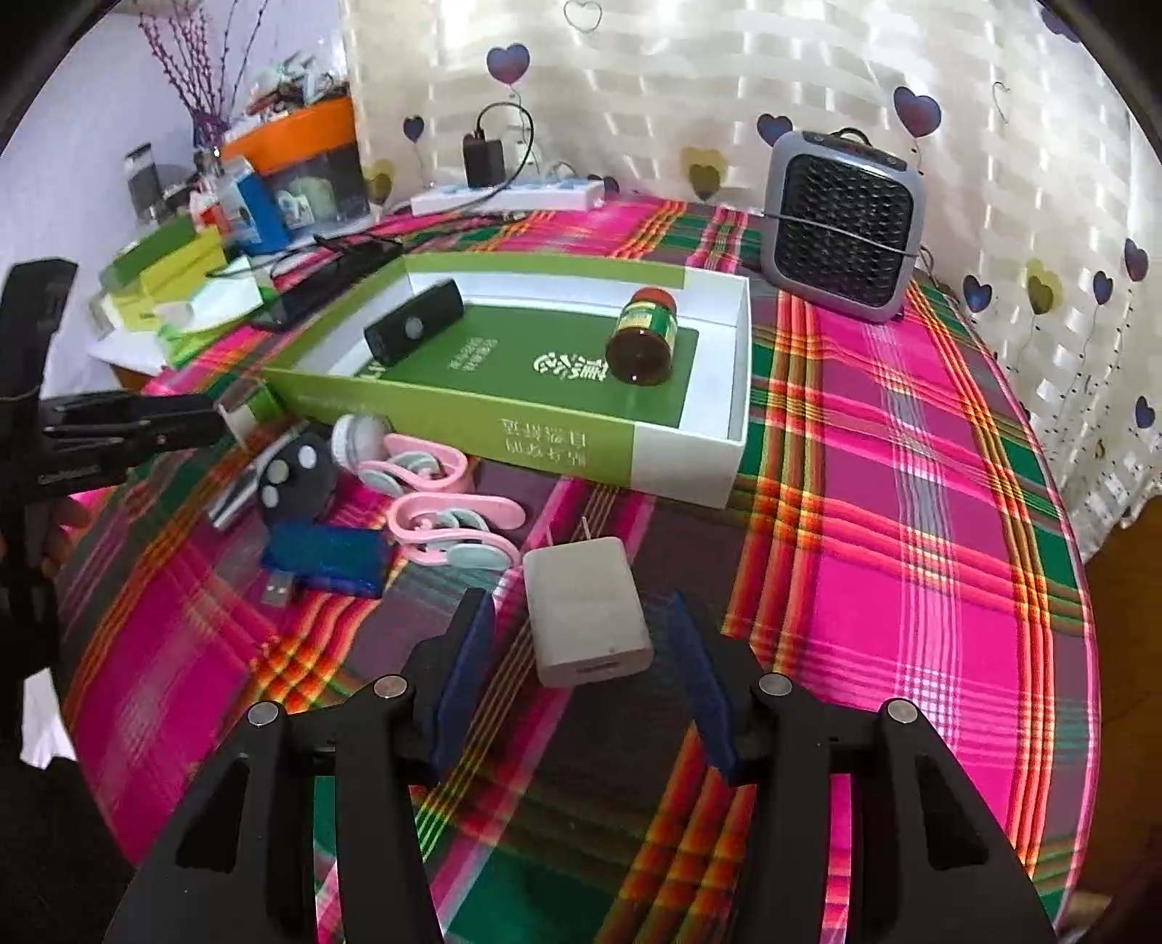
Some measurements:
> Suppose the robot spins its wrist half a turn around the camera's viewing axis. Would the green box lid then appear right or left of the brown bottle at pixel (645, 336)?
Right.
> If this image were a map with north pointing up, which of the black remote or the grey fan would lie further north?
The grey fan.
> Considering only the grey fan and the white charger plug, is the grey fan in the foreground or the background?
The background.
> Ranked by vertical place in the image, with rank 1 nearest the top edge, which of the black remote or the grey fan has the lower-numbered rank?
The grey fan.
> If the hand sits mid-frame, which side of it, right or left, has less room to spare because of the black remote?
Left.
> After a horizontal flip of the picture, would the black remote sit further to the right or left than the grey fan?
Right.
